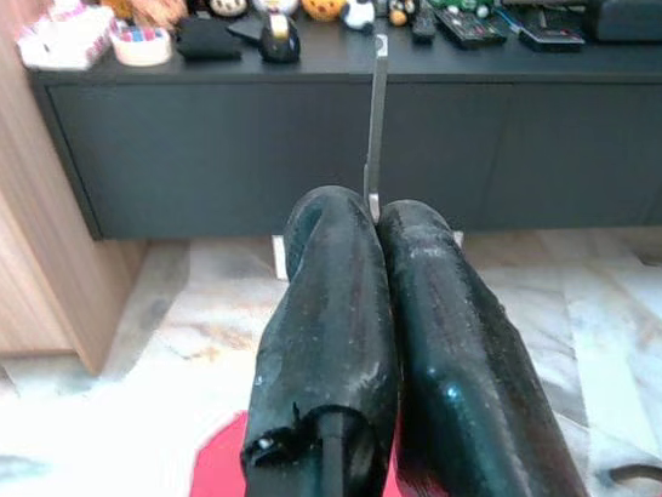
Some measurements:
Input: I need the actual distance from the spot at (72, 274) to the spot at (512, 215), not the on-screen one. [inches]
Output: 33 inches
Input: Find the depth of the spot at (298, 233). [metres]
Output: 0.08 metres
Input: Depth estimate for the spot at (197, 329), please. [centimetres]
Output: 106 centimetres
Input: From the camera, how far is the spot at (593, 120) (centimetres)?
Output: 83 centimetres
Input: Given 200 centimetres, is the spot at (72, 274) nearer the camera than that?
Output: yes
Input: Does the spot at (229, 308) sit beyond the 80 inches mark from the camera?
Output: no
